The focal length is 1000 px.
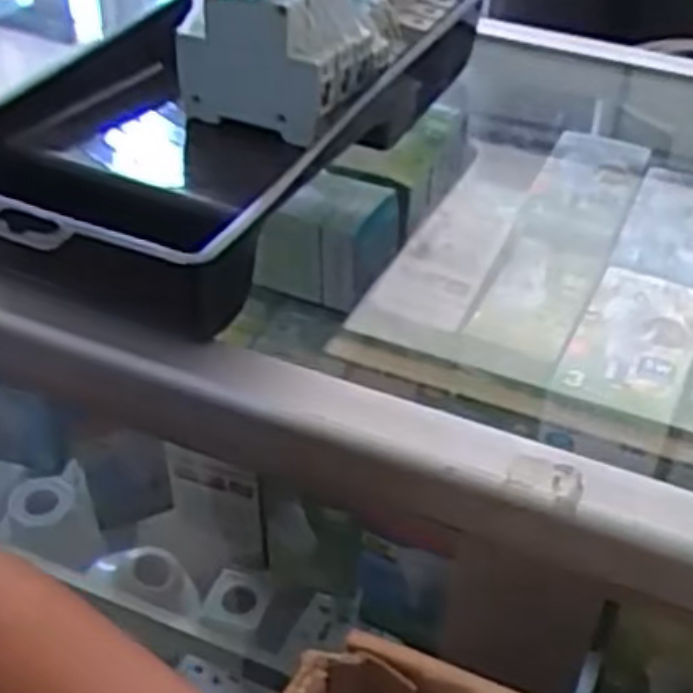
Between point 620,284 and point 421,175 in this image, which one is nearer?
point 620,284

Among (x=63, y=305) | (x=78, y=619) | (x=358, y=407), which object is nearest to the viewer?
(x=78, y=619)

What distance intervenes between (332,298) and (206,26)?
0.691 ft

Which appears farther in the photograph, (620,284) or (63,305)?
(620,284)

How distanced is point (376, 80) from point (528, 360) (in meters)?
0.165

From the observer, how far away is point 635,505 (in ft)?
1.185

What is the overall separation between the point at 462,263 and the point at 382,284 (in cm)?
4.8

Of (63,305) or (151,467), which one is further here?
(151,467)

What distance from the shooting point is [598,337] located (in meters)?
0.541

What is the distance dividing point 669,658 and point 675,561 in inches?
7.10

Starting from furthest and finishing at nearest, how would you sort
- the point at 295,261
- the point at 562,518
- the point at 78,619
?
the point at 295,261, the point at 562,518, the point at 78,619

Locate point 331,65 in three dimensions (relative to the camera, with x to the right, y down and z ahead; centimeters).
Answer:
(-0.7, -13.0, 46.7)

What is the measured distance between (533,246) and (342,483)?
0.850 ft

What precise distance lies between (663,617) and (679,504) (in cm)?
15.9

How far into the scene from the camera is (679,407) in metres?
0.502

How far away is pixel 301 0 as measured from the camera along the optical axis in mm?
461

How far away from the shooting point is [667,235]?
610 mm

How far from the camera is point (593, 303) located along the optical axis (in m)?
0.557

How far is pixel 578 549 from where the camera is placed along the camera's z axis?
0.367m

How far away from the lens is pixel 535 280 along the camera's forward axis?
576mm

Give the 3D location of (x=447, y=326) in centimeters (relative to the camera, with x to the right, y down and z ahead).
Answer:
(5.7, -1.1, 56.4)

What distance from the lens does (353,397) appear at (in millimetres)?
402

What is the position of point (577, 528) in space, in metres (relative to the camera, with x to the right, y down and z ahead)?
(0.084, 0.066, 0.361)
